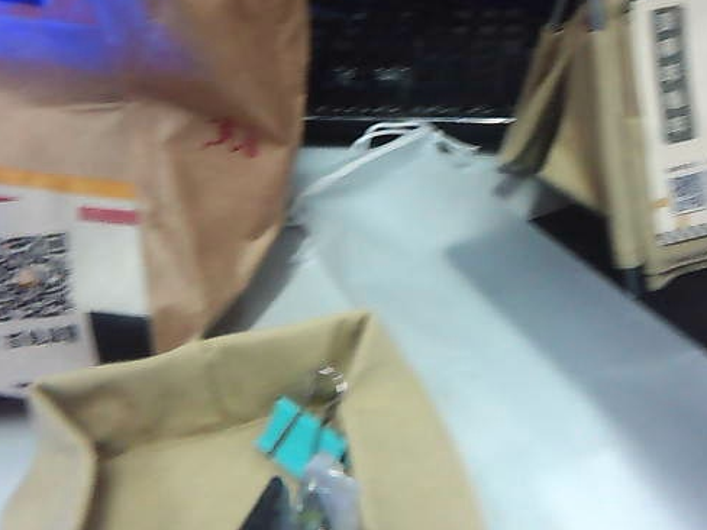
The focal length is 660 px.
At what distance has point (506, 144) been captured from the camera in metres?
0.360

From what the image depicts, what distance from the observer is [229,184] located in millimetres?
288

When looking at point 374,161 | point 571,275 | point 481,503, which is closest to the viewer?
point 481,503

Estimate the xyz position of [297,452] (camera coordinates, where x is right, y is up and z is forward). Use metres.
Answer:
(-0.020, -0.068, 0.245)

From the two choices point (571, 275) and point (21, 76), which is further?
point (571, 275)

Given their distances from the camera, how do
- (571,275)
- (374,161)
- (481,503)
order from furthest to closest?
(374,161) → (571,275) → (481,503)

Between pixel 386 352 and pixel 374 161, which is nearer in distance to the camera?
pixel 386 352

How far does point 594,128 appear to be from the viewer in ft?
0.991

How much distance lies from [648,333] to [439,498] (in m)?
0.135

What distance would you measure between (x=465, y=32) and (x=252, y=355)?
1.098ft

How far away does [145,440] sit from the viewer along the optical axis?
0.846 ft

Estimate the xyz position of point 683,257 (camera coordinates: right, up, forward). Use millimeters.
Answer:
(157, 4, 315)

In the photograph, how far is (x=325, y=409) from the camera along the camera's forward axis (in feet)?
0.861

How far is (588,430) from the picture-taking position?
0.258 meters

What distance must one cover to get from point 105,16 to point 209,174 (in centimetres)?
7.4

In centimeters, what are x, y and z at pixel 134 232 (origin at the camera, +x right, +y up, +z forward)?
(-9.0, 1.3, 26.9)

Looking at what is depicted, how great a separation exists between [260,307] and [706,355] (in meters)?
0.199

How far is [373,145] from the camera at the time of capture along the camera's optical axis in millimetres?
439

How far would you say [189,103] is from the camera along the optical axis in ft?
0.874

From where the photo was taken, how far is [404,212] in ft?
1.242

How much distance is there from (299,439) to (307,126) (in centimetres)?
25.2

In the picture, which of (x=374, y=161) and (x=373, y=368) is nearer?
(x=373, y=368)

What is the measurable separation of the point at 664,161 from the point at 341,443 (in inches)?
7.67
